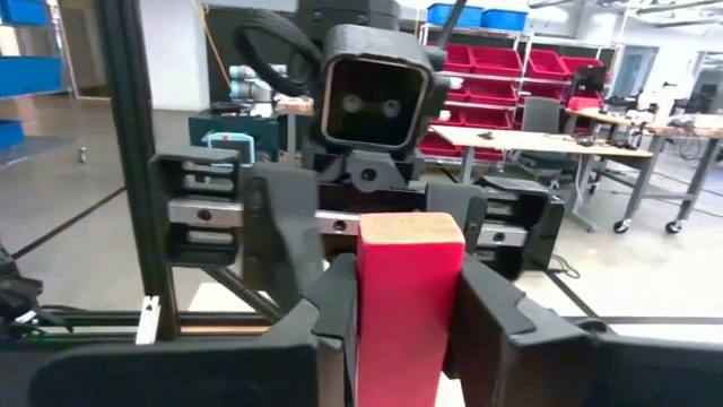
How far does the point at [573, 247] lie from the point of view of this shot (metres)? 3.04
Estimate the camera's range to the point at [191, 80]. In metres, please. 4.85
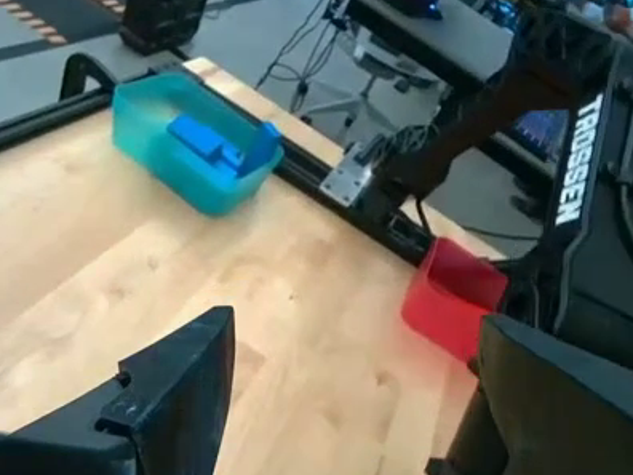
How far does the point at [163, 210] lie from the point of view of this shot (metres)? 0.60
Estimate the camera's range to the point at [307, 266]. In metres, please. 0.64
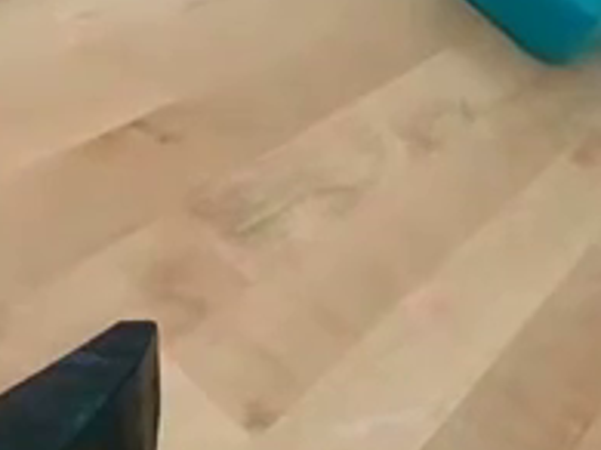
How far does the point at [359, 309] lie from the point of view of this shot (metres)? 0.43
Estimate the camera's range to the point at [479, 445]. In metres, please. 0.40
